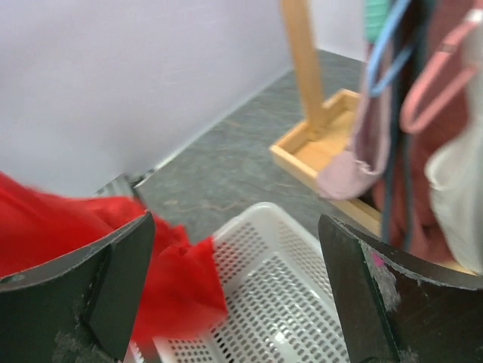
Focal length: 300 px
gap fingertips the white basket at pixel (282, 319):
38 cm
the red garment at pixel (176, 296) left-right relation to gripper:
left
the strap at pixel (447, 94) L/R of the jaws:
right
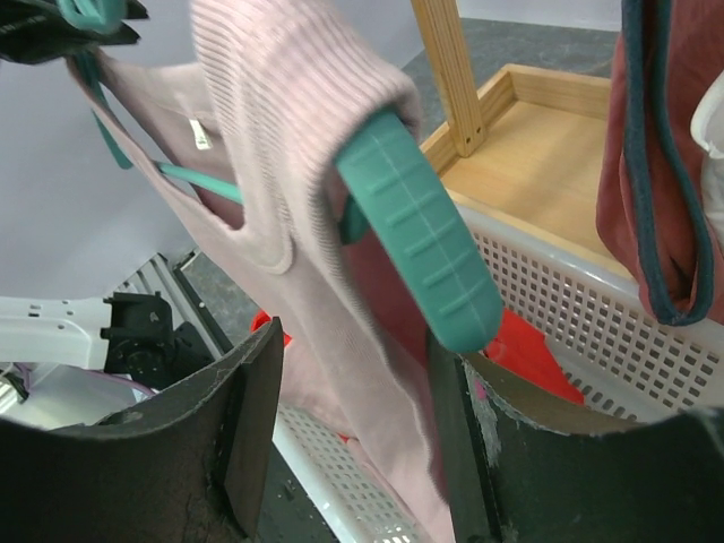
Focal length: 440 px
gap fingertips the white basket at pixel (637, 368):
29 cm
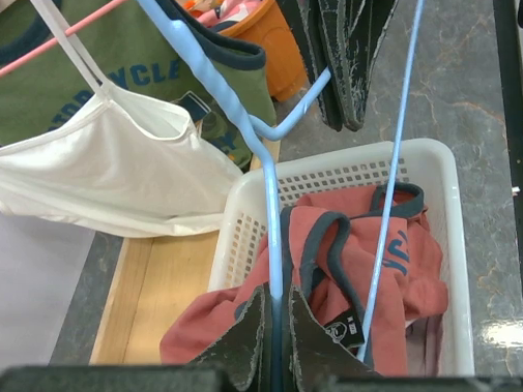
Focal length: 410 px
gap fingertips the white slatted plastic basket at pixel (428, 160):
33 cm
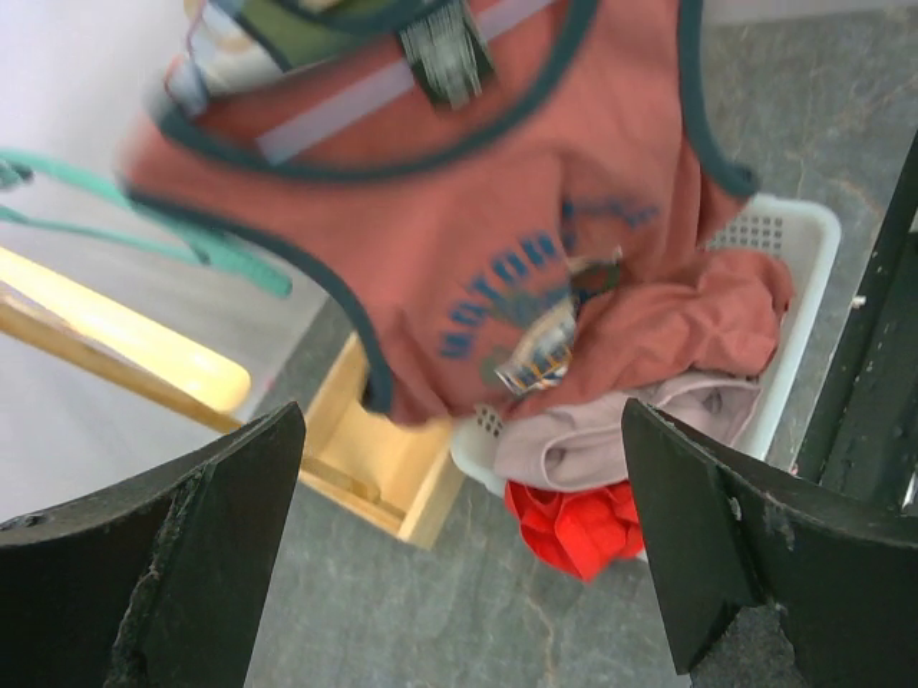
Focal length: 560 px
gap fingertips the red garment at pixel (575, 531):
31 cm
